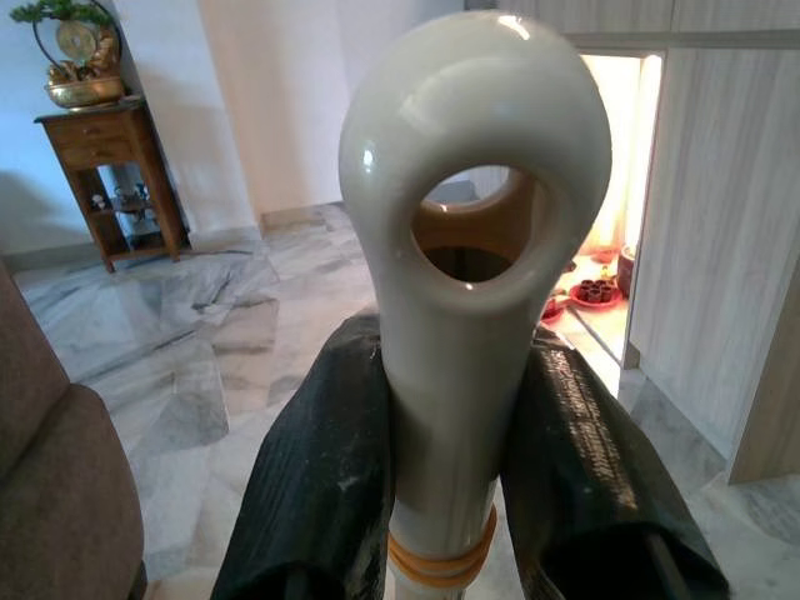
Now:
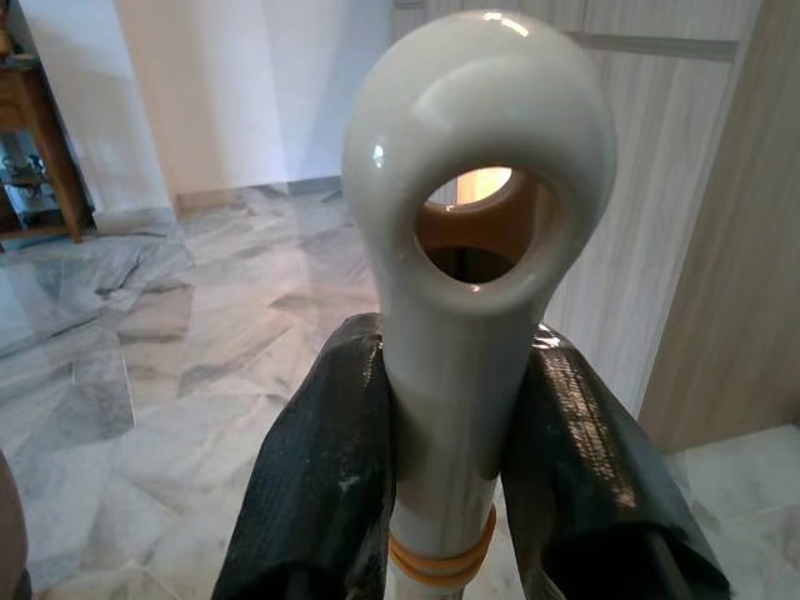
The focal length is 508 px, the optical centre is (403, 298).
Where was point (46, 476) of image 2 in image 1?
[155, 477]
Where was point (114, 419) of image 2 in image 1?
[211, 426]
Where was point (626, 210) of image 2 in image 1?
[724, 213]
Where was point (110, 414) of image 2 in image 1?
[208, 421]
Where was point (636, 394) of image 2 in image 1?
[740, 409]
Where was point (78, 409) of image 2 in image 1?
[180, 416]
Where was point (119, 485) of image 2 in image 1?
[218, 488]
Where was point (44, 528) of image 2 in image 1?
[155, 524]
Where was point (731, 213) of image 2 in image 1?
out of view
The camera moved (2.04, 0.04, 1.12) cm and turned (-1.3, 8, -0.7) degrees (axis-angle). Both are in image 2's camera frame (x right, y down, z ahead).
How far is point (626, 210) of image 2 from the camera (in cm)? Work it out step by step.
Same point in image 1: (724, 213)
Lens distortion: small
With the camera's turn undone = (724, 213) rotated by (1.3, -8, 0.7) degrees = (634, 211)
Parallax in x = 634 − 626 = 8 px, too small to triangulate
Depth by eye ≈ 91.1 cm
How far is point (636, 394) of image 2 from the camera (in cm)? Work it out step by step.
Same point in image 1: (740, 409)
Lens distortion: small
With the camera's turn undone = (740, 409) rotated by (1.3, -8, 0.7) degrees = (644, 392)
Parallax in x = 644 − 636 = 8 px, too small to triangulate
Depth by eye ≈ 95.1 cm
